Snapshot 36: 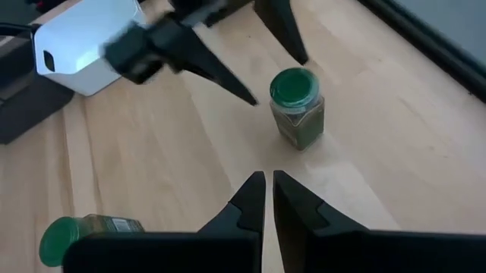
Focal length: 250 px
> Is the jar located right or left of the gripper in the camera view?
left
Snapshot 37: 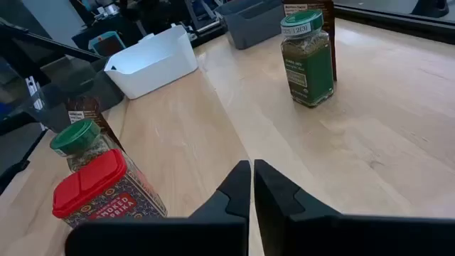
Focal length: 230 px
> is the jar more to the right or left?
right
